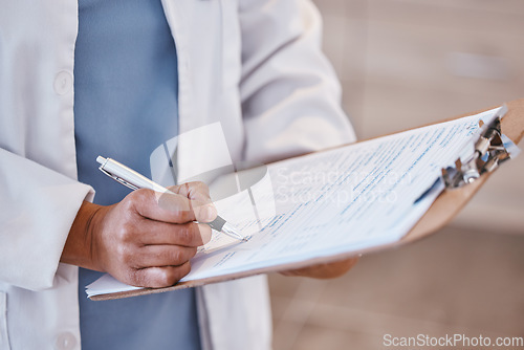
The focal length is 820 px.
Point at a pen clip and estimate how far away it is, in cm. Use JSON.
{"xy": [117, 178], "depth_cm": 61.2}
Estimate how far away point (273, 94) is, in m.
0.829
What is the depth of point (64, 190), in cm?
63.8
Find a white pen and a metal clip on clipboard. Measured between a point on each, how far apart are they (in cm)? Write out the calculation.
White pen: at (150, 184), depth: about 60.7 cm
Metal clip on clipboard: at (480, 156), depth: about 54.8 cm
Offset across the image: about 23.0 cm
Depth offset = 60.7 - 54.8 = 5.9 cm
Total distance = sqrt(offset across the image^2 + depth offset^2) = sqrt(23.0^2 + 5.9^2) = 23.7 cm
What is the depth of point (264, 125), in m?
0.809
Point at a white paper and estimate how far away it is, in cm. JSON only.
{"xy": [332, 200], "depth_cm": 59.6}
